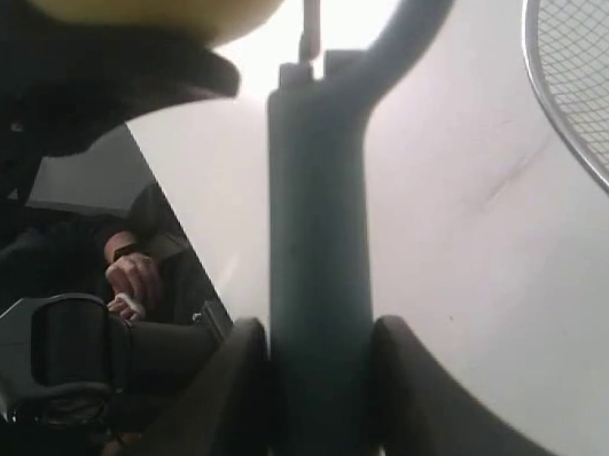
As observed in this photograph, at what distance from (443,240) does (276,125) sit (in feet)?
0.923

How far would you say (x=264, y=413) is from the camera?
0.107 m

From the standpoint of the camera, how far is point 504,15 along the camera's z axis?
37.3 cm

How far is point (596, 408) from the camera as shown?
274 millimetres

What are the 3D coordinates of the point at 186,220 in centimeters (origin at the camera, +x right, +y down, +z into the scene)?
(-14.1, -0.9, 67.6)

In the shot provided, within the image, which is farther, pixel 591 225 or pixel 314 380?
pixel 591 225

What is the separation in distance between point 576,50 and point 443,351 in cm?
18.7

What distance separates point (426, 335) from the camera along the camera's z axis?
36.4cm

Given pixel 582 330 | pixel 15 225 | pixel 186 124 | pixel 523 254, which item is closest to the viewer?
pixel 582 330

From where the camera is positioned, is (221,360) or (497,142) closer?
(221,360)

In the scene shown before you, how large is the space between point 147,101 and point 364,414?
75 millimetres

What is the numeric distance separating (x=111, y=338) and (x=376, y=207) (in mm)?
246

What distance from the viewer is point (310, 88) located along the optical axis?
10.4cm

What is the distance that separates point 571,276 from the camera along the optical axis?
0.298 m

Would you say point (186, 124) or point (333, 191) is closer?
point (333, 191)

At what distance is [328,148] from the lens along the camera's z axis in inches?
4.07

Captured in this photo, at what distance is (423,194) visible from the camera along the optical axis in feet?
1.286

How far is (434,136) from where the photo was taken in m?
0.396

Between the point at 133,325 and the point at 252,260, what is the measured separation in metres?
0.122

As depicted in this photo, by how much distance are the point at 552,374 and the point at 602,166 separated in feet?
0.381

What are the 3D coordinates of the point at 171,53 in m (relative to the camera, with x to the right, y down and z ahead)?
(-0.023, -0.031, 0.100)

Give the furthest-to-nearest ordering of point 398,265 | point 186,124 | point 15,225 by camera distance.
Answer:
point 15,225, point 186,124, point 398,265

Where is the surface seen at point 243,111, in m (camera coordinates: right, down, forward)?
(-0.068, -0.130, 0.629)
